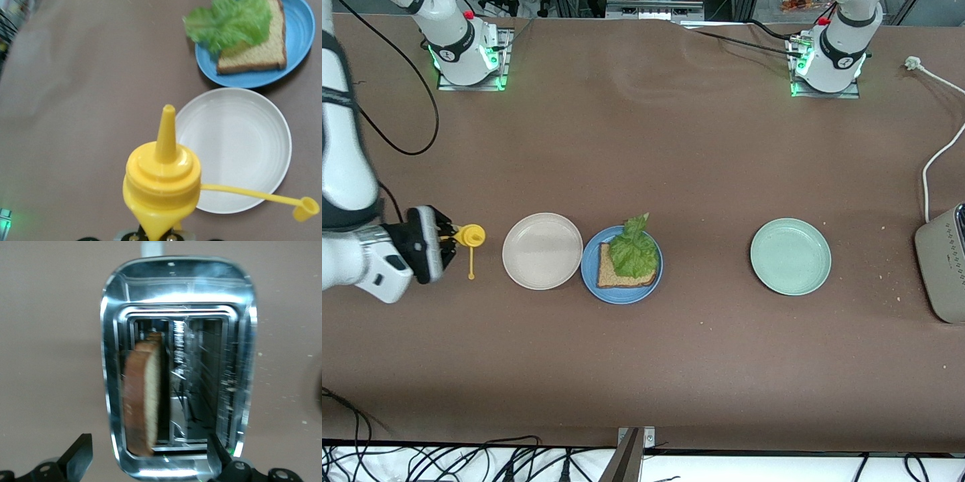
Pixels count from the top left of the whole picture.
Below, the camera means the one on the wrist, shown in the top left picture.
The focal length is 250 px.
Could you work out the distance between the spot at (x=144, y=207) and the yellow squeeze bottle at (x=161, y=176)? Reply in plain English.
Answer:
~19 mm
Need to know how much deeper the spot at (x=20, y=155) is than the spot at (x=190, y=136). Reply in plain English.
Answer:
225 mm farther.
Length of the straight line joining the spot at (x=95, y=15) and the spot at (x=190, y=136)? Reply in plain English.
Answer:
roughly 488 mm
What distance separates the spot at (x=168, y=232) from the camera? Reply in plain English.
Answer:
The depth is 121 mm.
Straight-line distance, the spot at (x=6, y=141) to the spot at (x=20, y=155)? Reply in plain English.
Answer:
Estimated: 86 mm.
